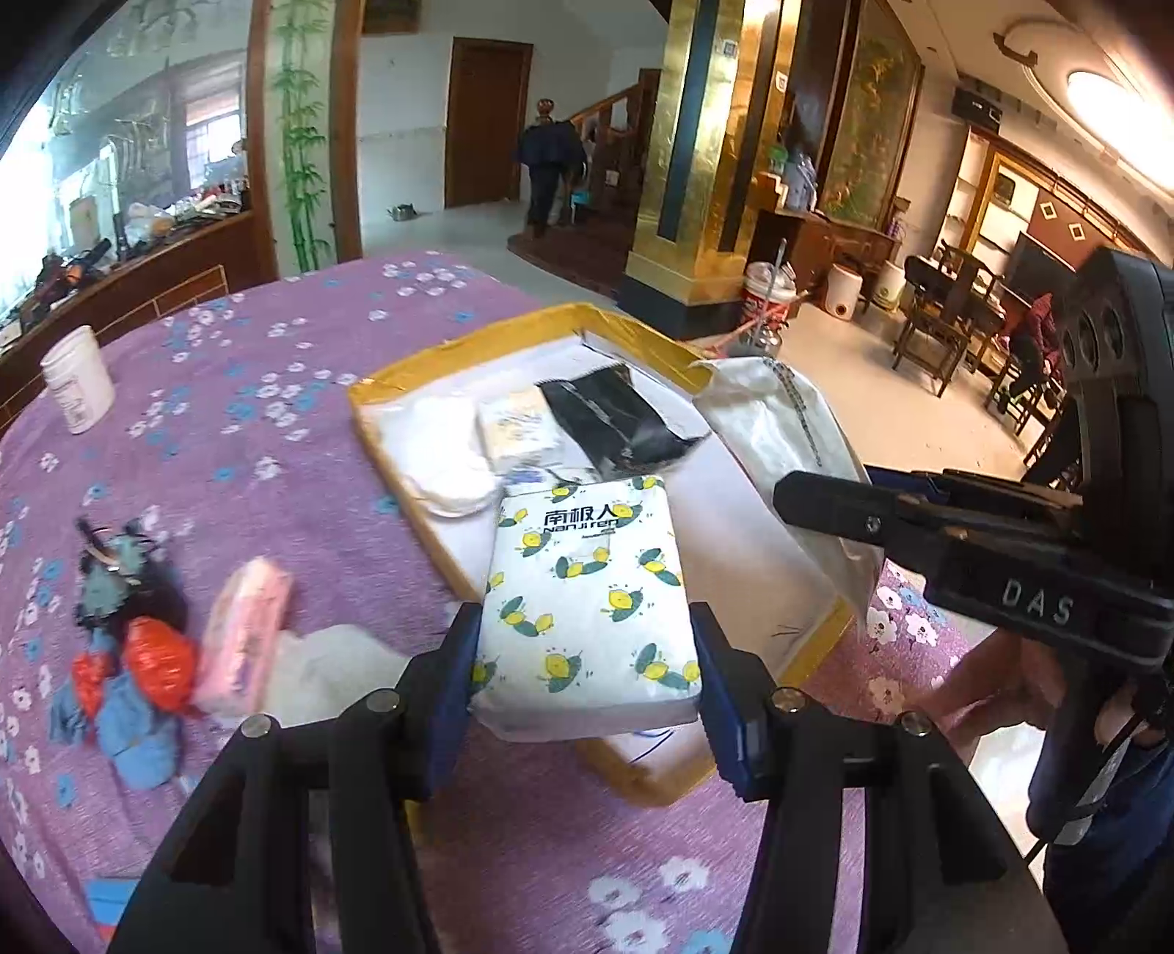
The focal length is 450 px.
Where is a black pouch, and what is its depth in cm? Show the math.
Location: (616, 421)
Edges: (578, 446), (642, 396)
Apparent span = √((642 − 578)² + (446 − 396)²) = 81 px
Actual span ≈ 5.1 cm
Distance from the camera = focal length × actual span ÷ apparent span = 450 × 5.1 ÷ 81 = 28.3 cm
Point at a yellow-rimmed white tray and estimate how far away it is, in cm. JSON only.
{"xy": [456, 351], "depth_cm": 33.2}
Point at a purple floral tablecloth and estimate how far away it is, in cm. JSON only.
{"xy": [293, 366], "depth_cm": 37.3}
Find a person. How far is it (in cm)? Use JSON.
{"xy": [550, 169], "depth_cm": 247.2}
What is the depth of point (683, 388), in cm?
36.0
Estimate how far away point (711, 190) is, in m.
1.606
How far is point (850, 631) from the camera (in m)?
0.224
